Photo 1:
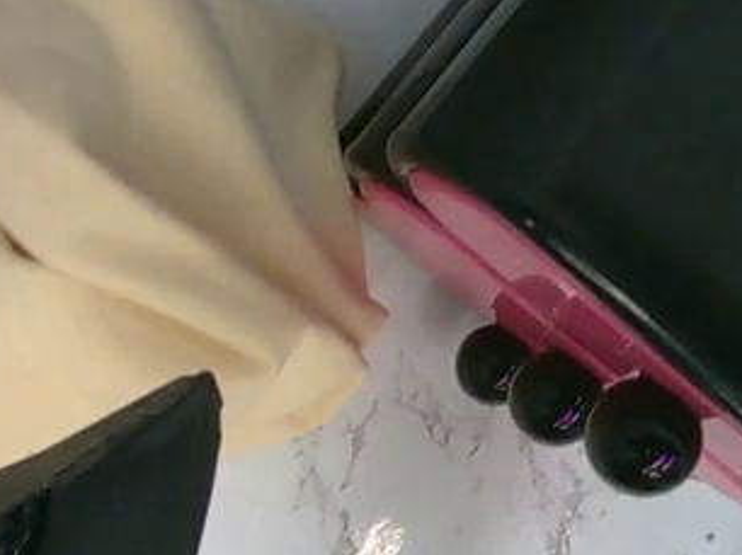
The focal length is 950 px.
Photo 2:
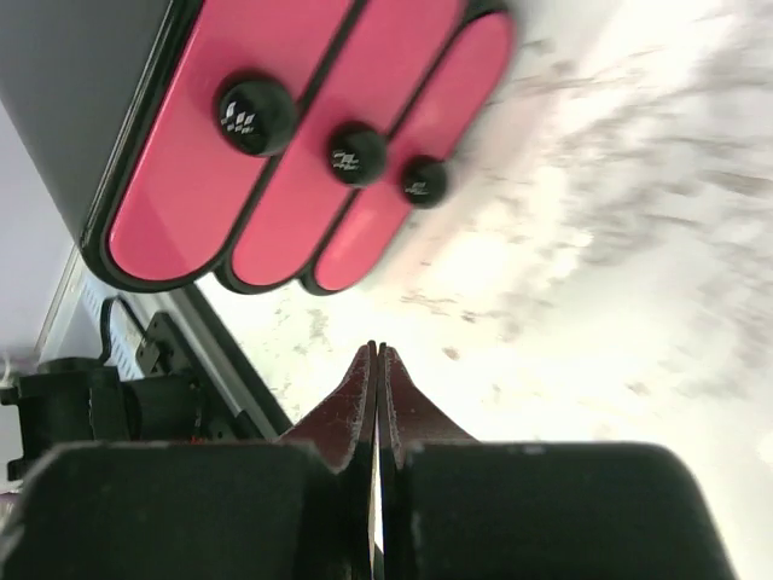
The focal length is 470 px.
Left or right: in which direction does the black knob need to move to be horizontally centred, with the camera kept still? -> Right
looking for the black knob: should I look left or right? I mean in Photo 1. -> Right
